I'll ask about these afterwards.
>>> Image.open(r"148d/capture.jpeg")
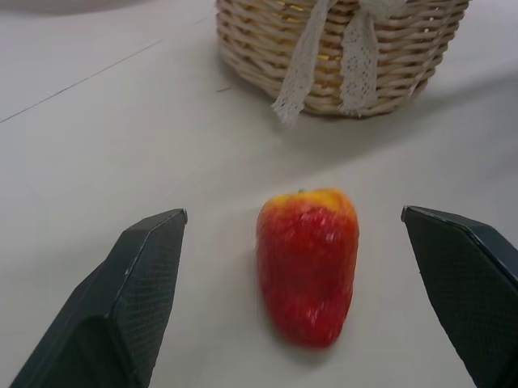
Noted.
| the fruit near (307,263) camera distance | 5.0 inches. |
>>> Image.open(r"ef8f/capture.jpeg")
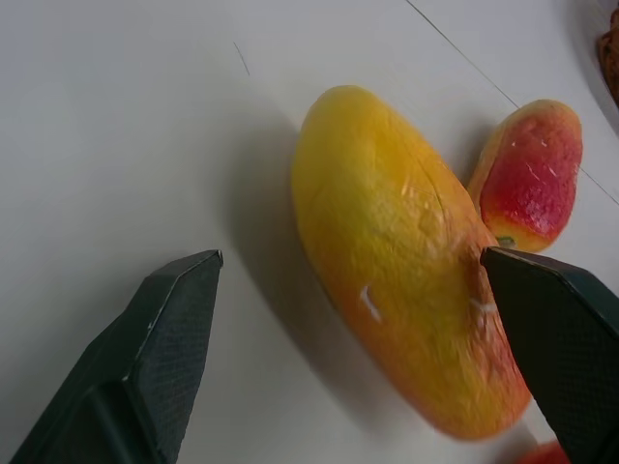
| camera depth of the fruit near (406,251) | 3.5 inches. |
